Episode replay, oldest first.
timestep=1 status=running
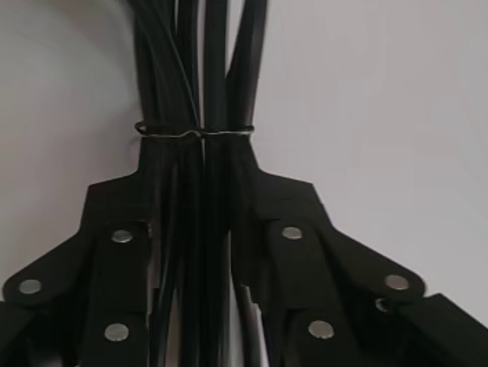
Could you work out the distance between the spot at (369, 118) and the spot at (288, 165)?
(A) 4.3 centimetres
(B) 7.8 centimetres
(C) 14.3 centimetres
A
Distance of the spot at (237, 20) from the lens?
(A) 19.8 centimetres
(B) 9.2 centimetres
A
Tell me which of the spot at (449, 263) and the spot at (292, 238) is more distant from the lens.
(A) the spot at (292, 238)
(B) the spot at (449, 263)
B
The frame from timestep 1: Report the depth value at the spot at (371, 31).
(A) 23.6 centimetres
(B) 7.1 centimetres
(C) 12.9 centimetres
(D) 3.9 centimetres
A
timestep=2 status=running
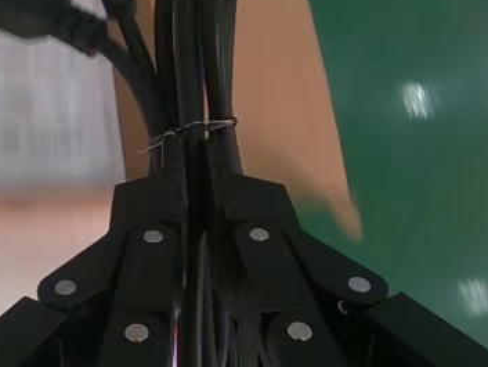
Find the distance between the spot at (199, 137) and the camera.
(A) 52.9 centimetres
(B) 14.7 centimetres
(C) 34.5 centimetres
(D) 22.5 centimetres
B
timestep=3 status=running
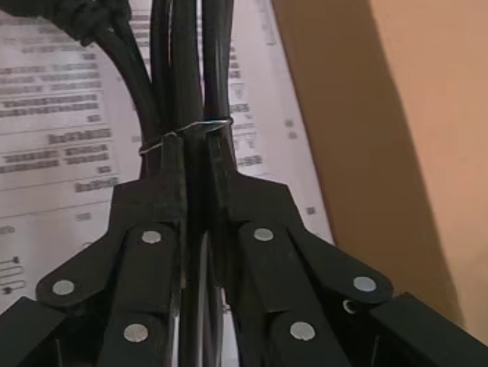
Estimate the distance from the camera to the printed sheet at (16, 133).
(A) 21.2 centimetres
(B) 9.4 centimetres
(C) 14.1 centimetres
A
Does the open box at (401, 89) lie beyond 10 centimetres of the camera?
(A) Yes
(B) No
A
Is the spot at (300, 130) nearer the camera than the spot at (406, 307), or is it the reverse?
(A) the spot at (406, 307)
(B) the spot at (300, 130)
A
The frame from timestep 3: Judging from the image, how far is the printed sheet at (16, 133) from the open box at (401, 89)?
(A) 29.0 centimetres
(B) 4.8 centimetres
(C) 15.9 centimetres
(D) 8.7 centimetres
C
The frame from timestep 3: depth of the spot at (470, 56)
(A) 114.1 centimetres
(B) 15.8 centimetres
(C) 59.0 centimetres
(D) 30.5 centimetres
D
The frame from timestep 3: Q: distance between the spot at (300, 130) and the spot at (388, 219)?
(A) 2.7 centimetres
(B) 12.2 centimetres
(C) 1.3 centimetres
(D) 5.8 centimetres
D
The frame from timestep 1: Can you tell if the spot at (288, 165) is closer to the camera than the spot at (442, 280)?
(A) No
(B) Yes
B
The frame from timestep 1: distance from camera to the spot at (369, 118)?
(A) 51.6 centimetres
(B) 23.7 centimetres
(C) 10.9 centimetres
B
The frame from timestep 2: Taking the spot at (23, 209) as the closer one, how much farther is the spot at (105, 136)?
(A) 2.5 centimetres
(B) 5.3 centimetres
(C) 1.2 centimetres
B
